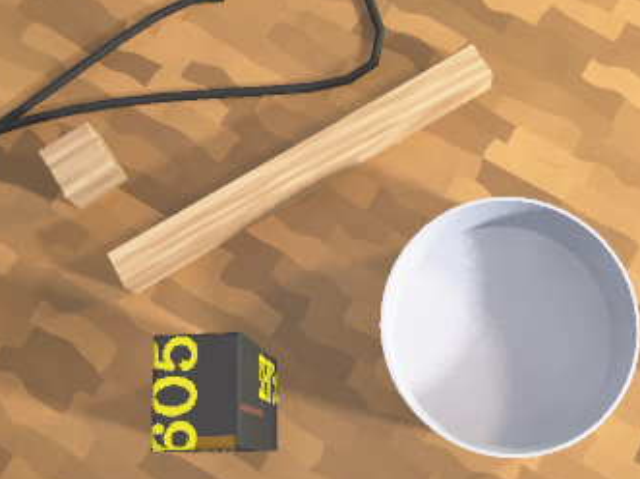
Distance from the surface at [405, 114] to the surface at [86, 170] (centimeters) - 11.3 cm
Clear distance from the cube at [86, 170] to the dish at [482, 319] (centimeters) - 10.6 cm
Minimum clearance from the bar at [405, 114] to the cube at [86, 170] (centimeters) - 2.4 cm
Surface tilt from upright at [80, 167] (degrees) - 90 deg
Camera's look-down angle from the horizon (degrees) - 77 deg
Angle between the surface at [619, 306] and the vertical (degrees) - 6 deg
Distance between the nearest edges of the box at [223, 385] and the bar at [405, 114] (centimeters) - 3.5 cm
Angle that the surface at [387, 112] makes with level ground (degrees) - 0 deg
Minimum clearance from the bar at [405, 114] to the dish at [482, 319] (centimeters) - 3.9 cm
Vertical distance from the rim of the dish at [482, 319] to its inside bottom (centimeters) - 2.7 cm
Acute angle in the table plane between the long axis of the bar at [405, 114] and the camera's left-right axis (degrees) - 30 deg
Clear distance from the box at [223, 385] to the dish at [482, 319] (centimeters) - 3.7 cm
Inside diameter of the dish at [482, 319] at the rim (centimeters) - 8.0 cm
